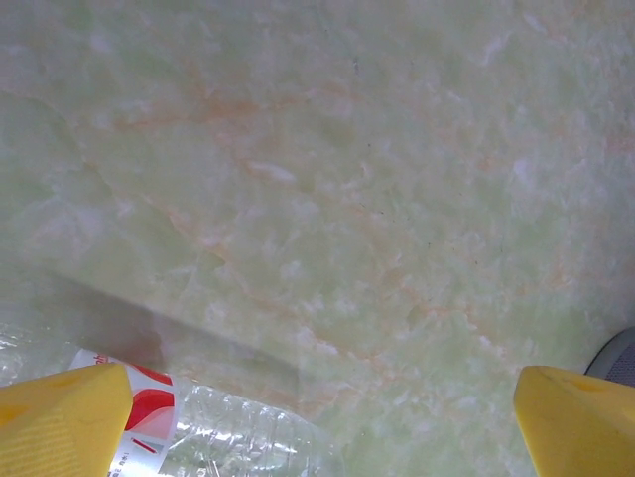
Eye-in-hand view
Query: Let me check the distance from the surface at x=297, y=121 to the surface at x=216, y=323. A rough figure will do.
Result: 131 mm
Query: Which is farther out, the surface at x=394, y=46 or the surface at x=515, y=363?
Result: the surface at x=515, y=363
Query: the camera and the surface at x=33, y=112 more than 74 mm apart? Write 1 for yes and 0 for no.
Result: 1
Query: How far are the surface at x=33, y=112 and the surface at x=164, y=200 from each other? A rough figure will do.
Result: 70 mm
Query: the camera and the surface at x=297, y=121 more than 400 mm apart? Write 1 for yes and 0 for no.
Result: 0
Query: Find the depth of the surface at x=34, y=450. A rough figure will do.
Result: 65 mm
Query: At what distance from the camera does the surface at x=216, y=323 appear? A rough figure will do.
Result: 233 mm
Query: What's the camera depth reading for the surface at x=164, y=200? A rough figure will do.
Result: 212 mm
